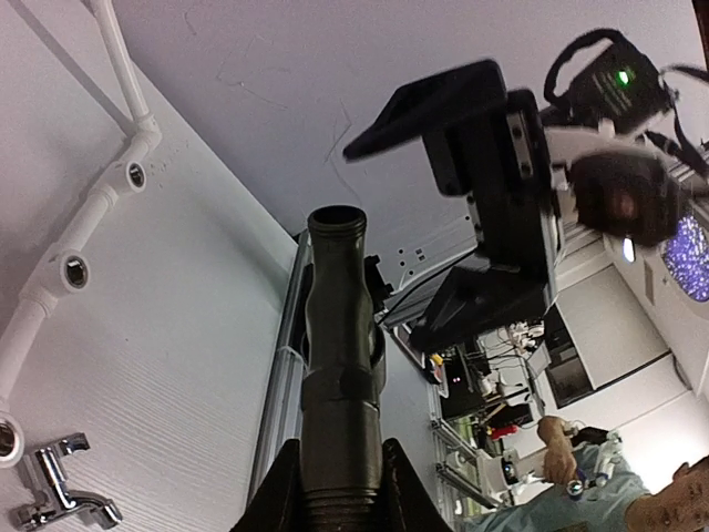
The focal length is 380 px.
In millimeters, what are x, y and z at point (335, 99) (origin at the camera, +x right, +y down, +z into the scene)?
(-17, -269, 598)

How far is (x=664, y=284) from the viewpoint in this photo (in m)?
3.326

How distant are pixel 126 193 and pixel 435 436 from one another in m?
0.827

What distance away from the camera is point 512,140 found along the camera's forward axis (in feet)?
0.592

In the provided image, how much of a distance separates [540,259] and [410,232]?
0.568 metres

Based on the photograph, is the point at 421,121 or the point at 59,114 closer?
the point at 421,121

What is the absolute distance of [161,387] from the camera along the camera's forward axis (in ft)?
1.122

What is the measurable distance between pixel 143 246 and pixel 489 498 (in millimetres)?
1030

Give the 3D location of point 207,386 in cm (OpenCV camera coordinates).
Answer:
(-15.7, 14.5, 39.5)

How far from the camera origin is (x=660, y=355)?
3.650 meters

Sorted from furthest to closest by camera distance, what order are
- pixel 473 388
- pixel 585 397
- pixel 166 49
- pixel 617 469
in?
1. pixel 585 397
2. pixel 473 388
3. pixel 617 469
4. pixel 166 49

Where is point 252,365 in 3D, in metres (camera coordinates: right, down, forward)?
(-0.123, 0.140, 0.476)

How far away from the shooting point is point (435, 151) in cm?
20.8

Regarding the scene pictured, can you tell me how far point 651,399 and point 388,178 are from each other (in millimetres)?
5109

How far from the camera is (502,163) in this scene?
18.4 cm

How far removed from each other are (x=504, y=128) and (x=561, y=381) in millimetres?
5534

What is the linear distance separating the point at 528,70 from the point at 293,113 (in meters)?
0.418

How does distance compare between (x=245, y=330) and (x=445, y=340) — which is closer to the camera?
(x=445, y=340)

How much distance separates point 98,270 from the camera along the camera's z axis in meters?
0.334

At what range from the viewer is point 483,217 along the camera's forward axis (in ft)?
0.675

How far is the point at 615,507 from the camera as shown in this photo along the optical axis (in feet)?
2.185

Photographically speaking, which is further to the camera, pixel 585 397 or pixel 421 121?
pixel 585 397

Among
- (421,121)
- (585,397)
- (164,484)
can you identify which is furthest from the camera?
(585,397)
